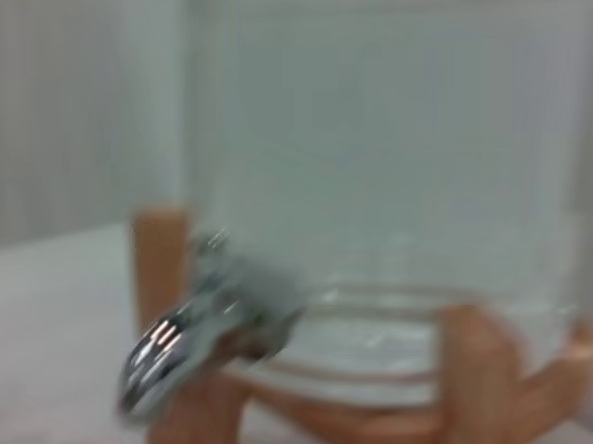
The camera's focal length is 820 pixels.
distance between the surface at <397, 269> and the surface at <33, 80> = 77.8 centimeters
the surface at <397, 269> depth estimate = 27.2 centimeters
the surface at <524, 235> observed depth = 27.5 centimeters
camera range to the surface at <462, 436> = 26.1 centimeters
